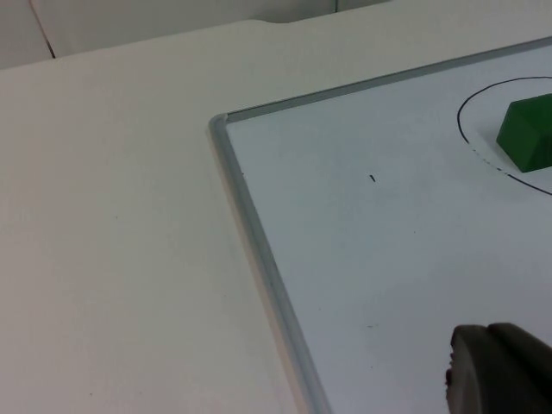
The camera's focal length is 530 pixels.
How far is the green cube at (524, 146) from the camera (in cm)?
49.3
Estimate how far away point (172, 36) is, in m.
0.717
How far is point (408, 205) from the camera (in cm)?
49.5
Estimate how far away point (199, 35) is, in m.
0.717
